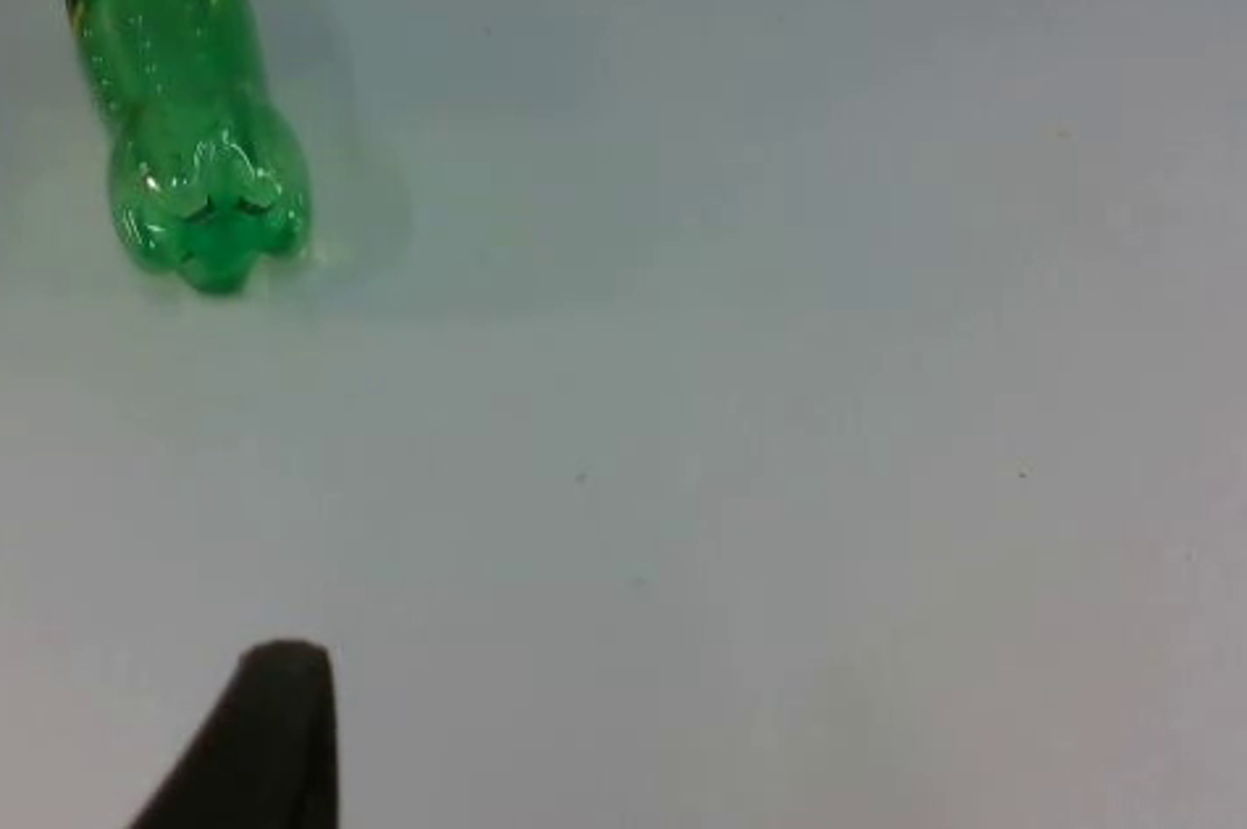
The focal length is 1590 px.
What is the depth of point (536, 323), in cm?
49.6
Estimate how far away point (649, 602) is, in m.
0.434
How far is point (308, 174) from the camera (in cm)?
53.9
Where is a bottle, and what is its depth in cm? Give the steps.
Position in the image: (206, 161)
Edge pixels: (85, 59), (247, 5)
Size in pixels = √((247 - 85)² + (59 - 5)²) = 171 px
Physical size ≈ 5.5 cm
Distance = focal length · physical size / size in pixels = 1590 · 5.5 / 171 = 51.1 cm
